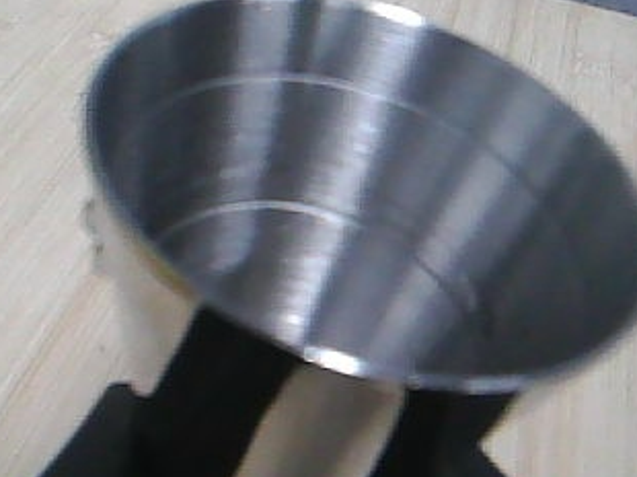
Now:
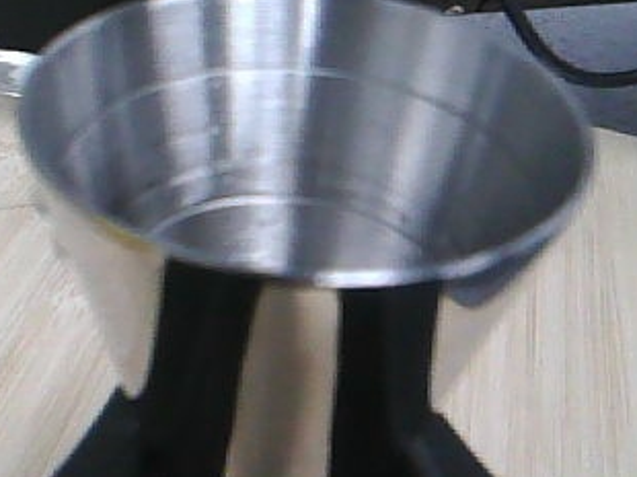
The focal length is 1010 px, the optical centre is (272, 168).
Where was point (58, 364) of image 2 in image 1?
hidden
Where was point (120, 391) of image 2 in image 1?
on the gripper
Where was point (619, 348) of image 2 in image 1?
out of view
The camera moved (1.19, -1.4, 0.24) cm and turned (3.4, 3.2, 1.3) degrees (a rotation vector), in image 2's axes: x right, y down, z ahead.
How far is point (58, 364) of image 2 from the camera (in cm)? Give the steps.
In image 1: hidden, so can't triangulate
Depth: about 23.5 cm
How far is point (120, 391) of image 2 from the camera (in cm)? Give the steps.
In image 1: it moves with the camera, so can't triangulate
Depth: about 10.8 cm
